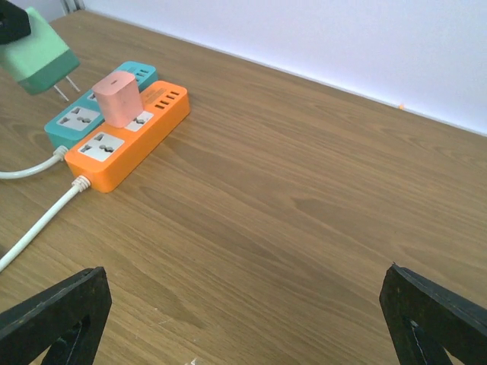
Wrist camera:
### Is the orange strip neither left of the centre nor in the exact middle of the photo?
No.

### If this shot were printed on clear film and looked at from the front, would the green plug appear on the right or left of the pink adapter?
Left.

### If every pixel's x is replaced by image width minus x, does the pink adapter then sit to the left or right of the green plug?
Left.

### To push the orange strip off the nearer of the photo's left and right edges, which side of it do I poke, left or right?
Right.

### A robot ignoring depth compares the image sizes of the green plug and the orange strip. Would it overestimate or underestimate the true size of the green plug relative to the orange strip?
Overestimate.

